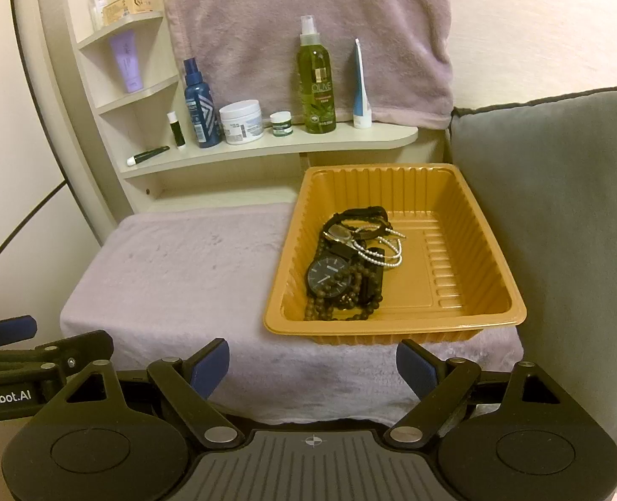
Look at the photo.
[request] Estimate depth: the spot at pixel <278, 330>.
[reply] 0.241 m.
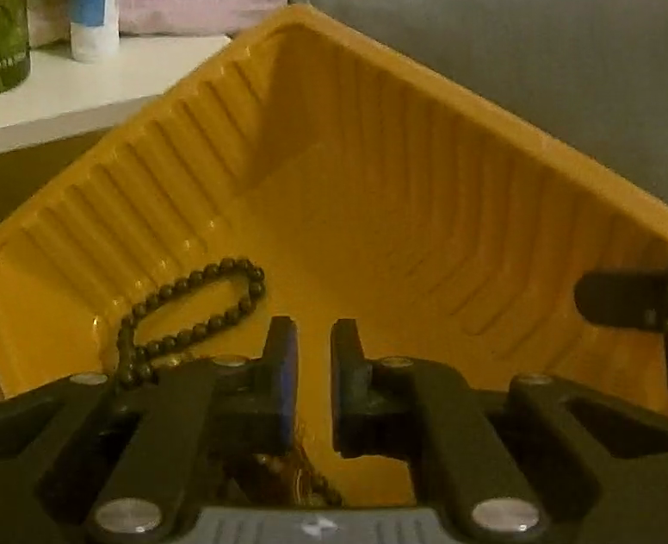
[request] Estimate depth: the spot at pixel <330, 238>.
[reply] 0.298 m.
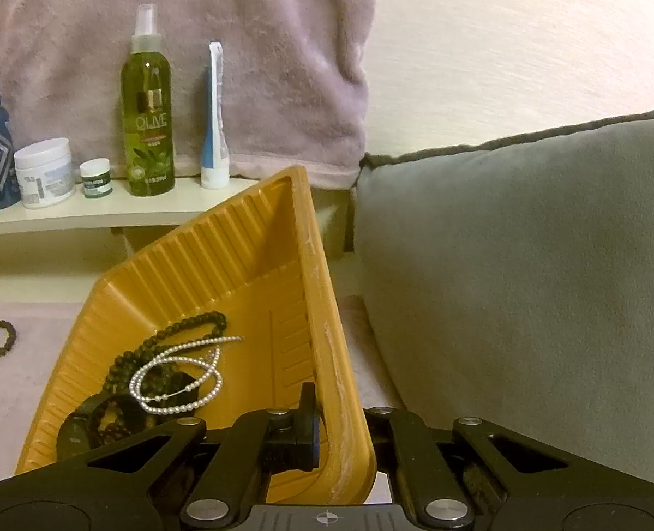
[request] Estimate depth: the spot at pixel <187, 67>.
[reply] 0.336 m.
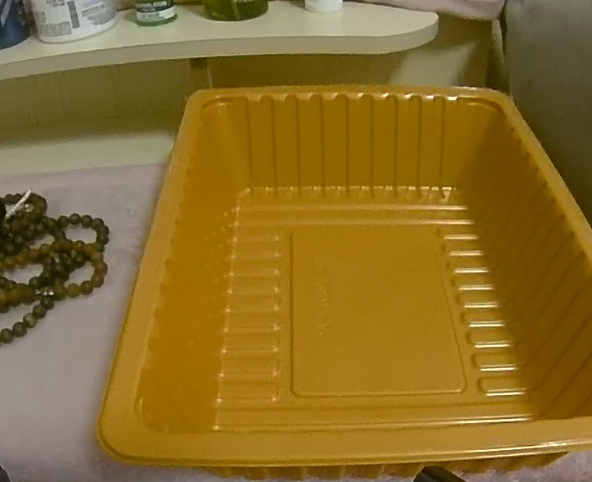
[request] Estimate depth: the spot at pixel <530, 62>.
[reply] 0.387 m.
